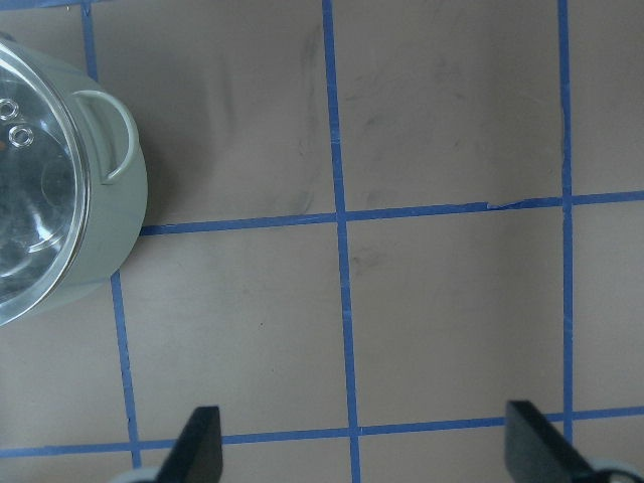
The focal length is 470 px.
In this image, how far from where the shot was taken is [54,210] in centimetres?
40.8

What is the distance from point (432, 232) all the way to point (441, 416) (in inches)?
7.99

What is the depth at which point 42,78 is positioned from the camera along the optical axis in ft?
1.126

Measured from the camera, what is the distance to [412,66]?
1.536 feet

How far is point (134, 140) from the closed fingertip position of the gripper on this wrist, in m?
0.288

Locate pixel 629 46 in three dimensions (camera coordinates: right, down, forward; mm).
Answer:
(304, -193, 465)

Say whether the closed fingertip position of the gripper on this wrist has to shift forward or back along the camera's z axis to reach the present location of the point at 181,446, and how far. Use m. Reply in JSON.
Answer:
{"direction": "back", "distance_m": 0.041}

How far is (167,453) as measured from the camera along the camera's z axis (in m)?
0.516

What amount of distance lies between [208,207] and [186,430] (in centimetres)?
37.7

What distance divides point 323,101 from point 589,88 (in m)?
0.270

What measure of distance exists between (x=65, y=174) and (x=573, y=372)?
0.544 metres

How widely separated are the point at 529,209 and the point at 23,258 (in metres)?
0.486

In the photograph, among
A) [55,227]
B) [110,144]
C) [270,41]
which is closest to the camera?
[110,144]

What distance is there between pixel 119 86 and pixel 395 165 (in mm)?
293

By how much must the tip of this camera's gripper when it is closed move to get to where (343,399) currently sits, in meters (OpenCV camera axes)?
(0.006, 0.117, 0.349)

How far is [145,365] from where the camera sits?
50.4cm

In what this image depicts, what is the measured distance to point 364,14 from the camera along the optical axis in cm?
46.3

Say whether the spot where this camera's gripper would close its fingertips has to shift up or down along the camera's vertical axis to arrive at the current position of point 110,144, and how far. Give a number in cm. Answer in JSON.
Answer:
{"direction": "up", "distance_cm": 13.7}

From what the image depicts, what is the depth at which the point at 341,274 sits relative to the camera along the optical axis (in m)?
0.492

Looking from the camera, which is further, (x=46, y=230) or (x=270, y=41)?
(x=270, y=41)

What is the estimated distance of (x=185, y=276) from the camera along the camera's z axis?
493mm

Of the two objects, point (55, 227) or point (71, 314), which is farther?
point (71, 314)

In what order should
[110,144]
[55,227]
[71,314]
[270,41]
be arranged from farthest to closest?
1. [71,314]
2. [270,41]
3. [55,227]
4. [110,144]

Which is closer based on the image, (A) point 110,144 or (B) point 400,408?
(A) point 110,144

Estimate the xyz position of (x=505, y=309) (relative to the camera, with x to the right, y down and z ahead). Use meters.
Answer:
(0.189, 0.076, 0.496)

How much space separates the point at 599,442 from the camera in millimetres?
513

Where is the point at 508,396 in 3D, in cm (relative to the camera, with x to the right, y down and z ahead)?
(19.7, 17.4, 50.8)
